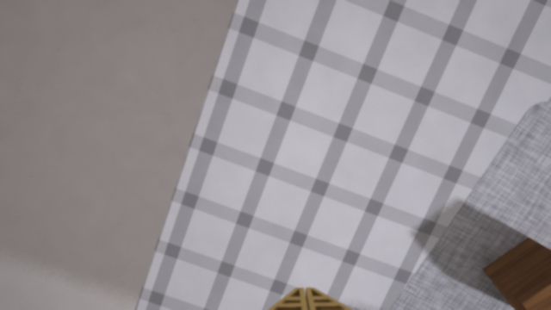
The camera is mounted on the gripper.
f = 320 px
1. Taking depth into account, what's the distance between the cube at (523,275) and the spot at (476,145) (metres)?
It's about 0.099 metres.
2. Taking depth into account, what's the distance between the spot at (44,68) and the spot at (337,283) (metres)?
It's about 1.194 metres.
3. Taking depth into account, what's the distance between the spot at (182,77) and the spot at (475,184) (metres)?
It's about 0.970 metres.
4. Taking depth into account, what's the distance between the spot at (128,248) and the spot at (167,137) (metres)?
It's about 0.439 metres.
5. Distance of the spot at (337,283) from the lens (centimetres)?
Around 26.5 centimetres.
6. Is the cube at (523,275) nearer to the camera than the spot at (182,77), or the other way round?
The closer one is the cube at (523,275).
